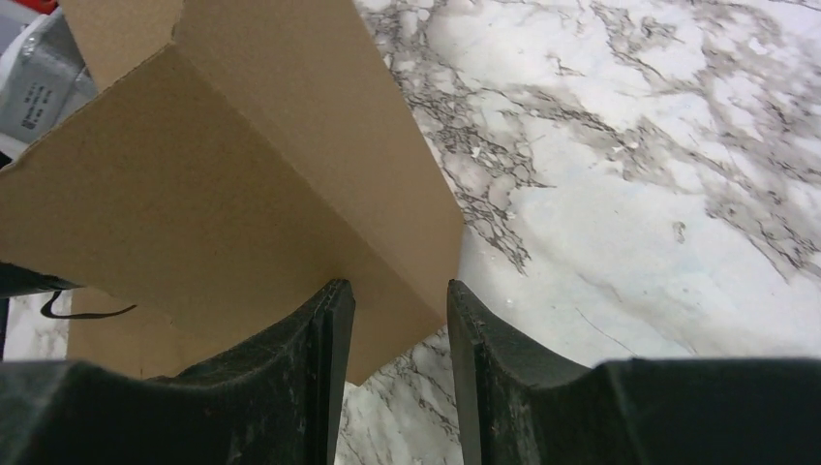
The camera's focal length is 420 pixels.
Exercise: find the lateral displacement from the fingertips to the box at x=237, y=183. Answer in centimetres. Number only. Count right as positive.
-3.9
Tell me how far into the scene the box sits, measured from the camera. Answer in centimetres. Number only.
10.6
